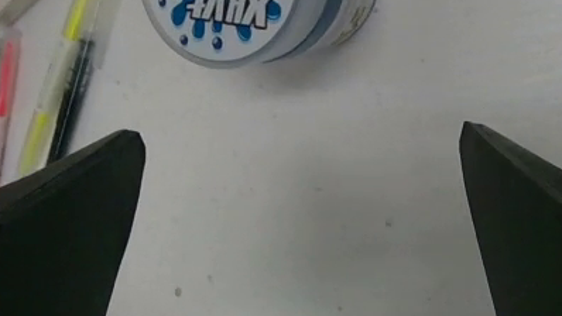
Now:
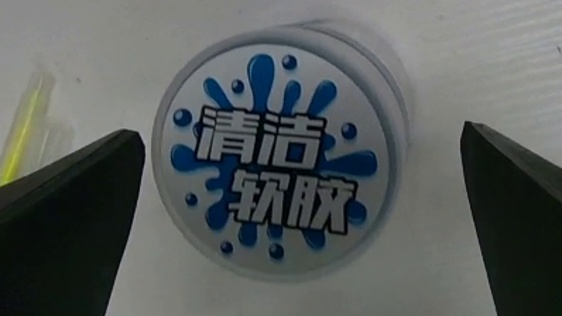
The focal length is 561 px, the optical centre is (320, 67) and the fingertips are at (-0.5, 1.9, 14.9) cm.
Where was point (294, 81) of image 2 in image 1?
out of view
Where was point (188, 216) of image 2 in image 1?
[159, 15]
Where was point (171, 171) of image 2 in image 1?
out of view
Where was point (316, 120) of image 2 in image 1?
out of view
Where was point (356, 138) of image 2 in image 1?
out of view
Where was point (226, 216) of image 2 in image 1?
[185, 14]
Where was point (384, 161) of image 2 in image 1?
out of view
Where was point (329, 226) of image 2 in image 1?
[254, 22]
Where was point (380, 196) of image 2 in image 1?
out of view
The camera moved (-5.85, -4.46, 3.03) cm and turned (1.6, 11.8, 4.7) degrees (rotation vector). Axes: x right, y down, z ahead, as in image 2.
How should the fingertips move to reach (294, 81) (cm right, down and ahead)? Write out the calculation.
Match in image 1: out of view, so can't triangulate
Depth ≈ 13.3 cm
Right of the camera = (x - centre x) · depth / focal length = (294 - 320) · 13.3 / 561 = -0.6 cm
Down from the camera = (y - centre y) · depth / focal length = (81 - 67) · 13.3 / 561 = 0.3 cm
From the fingertips = (right, down, depth) - fingertips = (-0.6, 0.3, 13.3) - (-0.5, 1.9, 14.9) = (-0.1, -1.6, -1.6) cm
Between the fingers? no
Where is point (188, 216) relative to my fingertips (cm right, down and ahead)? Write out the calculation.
Match in image 1: (159, 15)
Lens distortion: small
Corrected for the turn = (159, 15) rotated by (-1.6, -11.8, -4.7) degrees = (21, 46)
Disparity in y = 46 - 216 = -170 px
Pixels from centre = 46 - 67 = -21 px
Depth = (focal length · move down - pixels from centre · move ahead) / disparity = (561 · (-4.46) - (-21) · 3.03) / (-170) = (-2502.06 - (-63.63)) / (-170) = -2438.43 / (-170) = 14.3 cm
Right of the camera = (x - centre x) · depth / focal length = (188 - 320) · 14.3 / 561 = -3.4 cm
Down from the camera = (y - centre y) · depth / focal length = (216 - 67) · 14.3 / 561 = 3.8 cm
From the fingertips = (right, down, depth) - fingertips = (-3.4, 3.8, 14.3) - (-0.5, 1.9, 14.9) = (-2.9, 1.9, -0.6) cm
Between the fingers? maybe
